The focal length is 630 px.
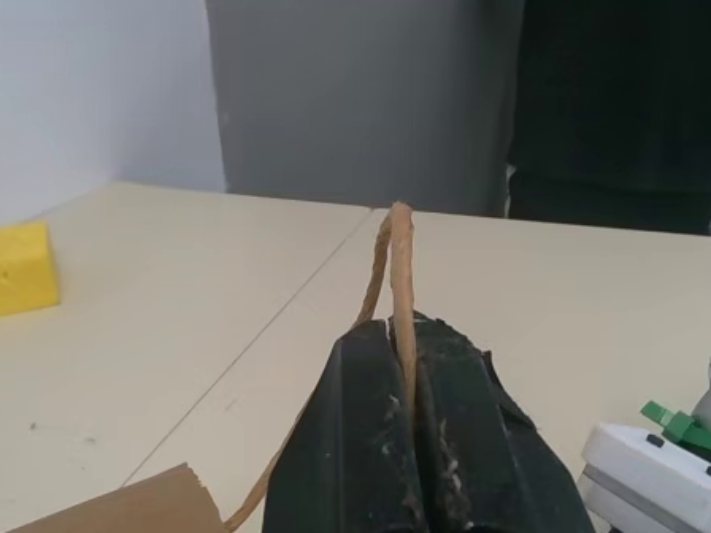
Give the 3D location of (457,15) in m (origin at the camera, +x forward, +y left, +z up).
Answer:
(0.953, -0.153, 0.377)

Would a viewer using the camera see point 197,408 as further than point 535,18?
No

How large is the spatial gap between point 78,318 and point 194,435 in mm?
202

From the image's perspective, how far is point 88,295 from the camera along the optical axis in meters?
0.56

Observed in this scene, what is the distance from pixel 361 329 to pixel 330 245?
1.886 feet

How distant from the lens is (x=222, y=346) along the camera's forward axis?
47.9 cm

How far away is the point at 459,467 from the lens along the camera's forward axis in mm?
60

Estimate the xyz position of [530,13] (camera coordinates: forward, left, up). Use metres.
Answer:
(0.917, -0.252, 0.365)

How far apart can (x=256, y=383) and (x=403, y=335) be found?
375 mm

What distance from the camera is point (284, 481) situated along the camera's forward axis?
0.06m

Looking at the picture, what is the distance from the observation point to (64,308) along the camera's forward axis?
0.54m

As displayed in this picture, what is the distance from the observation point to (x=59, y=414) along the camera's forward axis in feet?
1.34

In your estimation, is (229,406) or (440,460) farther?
(229,406)

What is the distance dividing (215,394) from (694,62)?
0.81 meters

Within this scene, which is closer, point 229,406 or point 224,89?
point 229,406

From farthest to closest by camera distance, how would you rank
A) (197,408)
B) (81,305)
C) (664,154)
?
(664,154), (81,305), (197,408)

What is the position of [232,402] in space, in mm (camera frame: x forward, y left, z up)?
(417, 83, -92)

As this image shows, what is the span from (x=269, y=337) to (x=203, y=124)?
646 mm

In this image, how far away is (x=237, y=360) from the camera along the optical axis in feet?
1.52

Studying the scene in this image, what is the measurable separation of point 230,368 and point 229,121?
720 millimetres

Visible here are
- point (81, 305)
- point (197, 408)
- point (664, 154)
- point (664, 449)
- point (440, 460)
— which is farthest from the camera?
point (664, 154)

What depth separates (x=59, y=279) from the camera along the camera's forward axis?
592 millimetres

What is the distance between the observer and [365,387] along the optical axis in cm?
7.0
